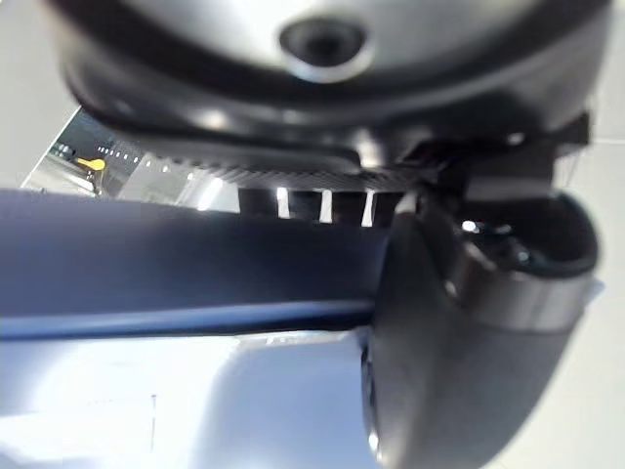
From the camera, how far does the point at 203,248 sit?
2.86 inches

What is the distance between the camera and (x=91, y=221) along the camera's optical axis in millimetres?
69

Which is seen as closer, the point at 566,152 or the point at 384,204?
the point at 566,152

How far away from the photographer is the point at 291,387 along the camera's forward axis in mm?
81

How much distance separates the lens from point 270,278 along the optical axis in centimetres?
7.4

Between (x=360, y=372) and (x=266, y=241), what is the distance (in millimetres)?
47

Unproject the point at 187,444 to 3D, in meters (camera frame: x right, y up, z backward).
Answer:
(-0.040, -0.055, -0.085)

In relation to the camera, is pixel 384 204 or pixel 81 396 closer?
pixel 81 396

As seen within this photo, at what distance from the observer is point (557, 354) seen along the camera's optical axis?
0.051 m

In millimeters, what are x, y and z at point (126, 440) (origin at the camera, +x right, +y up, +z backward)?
(-53, -50, -78)

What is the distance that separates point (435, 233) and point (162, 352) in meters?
0.062

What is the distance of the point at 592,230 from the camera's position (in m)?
0.051

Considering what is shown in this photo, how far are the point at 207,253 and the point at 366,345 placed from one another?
0.049 metres

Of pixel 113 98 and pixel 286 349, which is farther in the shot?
pixel 286 349

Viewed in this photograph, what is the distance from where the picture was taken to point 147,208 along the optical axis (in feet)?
0.244

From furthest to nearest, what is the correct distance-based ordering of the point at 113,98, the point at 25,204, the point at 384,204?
the point at 384,204 > the point at 25,204 > the point at 113,98

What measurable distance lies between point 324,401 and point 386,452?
0.023 meters

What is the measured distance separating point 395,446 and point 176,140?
3.04 inches

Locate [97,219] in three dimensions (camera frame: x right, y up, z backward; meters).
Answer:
(-0.055, 0.008, -0.070)

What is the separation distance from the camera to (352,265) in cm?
8.3

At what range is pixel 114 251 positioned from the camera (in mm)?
66

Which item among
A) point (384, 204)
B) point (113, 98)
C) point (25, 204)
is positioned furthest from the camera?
point (384, 204)

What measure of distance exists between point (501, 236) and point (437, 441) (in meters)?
0.044
